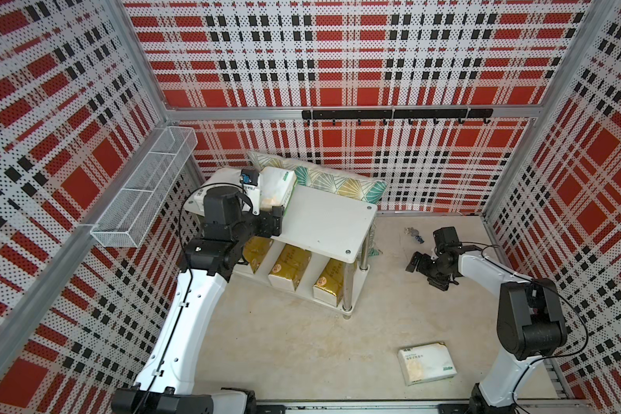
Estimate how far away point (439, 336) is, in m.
0.903
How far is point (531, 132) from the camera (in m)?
0.953
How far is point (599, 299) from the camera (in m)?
0.749
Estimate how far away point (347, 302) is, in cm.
86.4
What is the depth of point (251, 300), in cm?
97.9
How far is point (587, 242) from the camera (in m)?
0.778
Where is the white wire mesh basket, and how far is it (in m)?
(125, 221), 0.697 m
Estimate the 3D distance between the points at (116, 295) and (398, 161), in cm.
98.2
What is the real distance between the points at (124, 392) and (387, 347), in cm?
66.8
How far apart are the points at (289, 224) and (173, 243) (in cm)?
50.7
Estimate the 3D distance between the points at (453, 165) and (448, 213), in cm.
23.4
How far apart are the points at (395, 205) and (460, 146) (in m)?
0.351
